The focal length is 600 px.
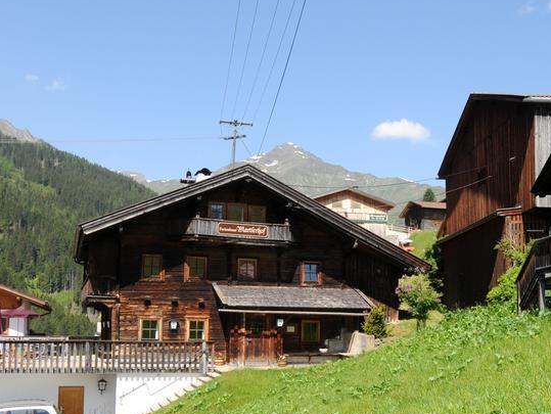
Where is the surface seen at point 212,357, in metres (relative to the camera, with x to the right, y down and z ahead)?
(-3.08, 7.30, 28.40)

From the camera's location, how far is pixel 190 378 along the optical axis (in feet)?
86.2

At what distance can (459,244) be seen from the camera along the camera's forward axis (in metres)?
35.0

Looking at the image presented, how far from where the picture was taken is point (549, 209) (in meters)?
27.0

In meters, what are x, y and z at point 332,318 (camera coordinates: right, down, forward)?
(2.97, 5.84, 30.94)

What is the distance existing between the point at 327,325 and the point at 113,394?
11.4 meters

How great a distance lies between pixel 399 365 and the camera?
1552cm

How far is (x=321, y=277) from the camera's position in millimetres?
31596

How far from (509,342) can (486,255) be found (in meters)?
17.9

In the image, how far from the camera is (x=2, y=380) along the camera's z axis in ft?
83.9

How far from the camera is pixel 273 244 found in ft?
99.6

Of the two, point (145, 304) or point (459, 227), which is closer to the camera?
point (145, 304)

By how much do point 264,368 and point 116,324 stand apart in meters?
7.55

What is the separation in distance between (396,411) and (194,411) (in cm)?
1144

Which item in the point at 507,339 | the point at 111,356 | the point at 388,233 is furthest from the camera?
the point at 388,233

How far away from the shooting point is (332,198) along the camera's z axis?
75199 millimetres

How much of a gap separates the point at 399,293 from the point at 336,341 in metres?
5.81

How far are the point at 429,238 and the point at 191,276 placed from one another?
1701 inches

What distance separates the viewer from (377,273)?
3229cm

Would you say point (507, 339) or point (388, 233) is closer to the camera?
point (507, 339)

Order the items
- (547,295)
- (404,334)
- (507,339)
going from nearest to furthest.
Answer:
1. (507,339)
2. (547,295)
3. (404,334)

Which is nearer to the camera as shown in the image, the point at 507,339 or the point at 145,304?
the point at 507,339

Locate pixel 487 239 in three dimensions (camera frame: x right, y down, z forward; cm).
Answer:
(1062, 173, 3055)
